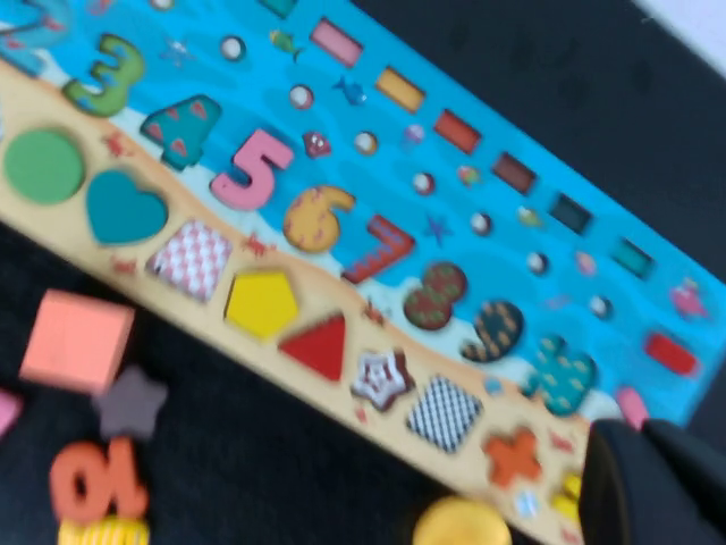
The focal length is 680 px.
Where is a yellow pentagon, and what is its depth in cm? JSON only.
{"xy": [261, 305], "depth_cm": 35.7}
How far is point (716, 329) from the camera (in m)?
0.417
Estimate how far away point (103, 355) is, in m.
0.321
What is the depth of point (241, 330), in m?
0.356
